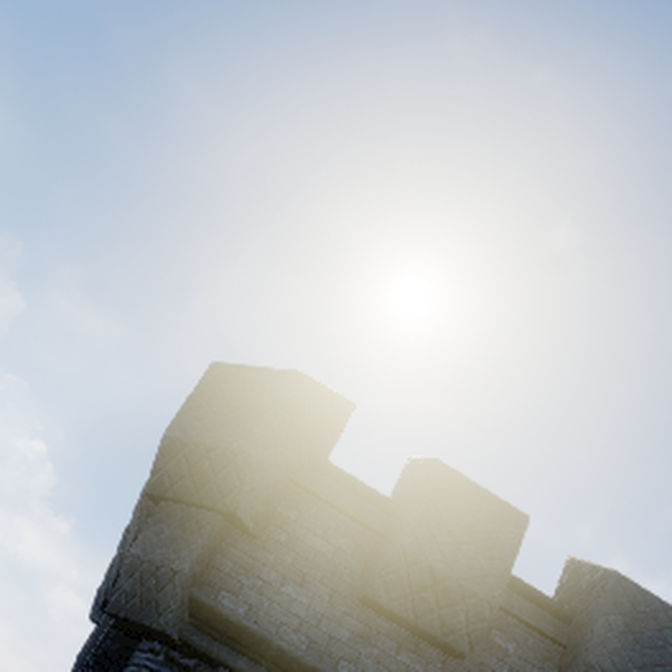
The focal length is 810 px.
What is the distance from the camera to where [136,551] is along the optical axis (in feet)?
28.0

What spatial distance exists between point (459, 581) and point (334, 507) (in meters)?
1.61

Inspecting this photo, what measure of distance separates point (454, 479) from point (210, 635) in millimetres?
3219

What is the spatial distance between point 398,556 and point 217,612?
6.60 feet

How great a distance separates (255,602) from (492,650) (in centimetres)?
283

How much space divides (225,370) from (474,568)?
3686 mm

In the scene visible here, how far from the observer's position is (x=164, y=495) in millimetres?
8872

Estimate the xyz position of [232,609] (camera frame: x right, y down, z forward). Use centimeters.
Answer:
(-108, 301, 817)

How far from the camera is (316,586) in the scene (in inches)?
339

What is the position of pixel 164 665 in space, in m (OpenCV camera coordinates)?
(-1.82, 3.63, 8.19)

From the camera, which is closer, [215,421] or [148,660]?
[148,660]

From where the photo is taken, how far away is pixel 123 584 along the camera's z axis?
836cm

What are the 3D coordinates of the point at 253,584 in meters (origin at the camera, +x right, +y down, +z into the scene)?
(-0.89, 2.81, 8.40)

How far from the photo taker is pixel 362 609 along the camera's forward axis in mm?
8657

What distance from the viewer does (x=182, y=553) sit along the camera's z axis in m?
8.25

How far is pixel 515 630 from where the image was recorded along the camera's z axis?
30.0 ft

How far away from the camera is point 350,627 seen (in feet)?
28.0

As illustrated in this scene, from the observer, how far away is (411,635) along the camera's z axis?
28.5 ft

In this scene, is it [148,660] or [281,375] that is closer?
[148,660]

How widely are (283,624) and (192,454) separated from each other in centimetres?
211
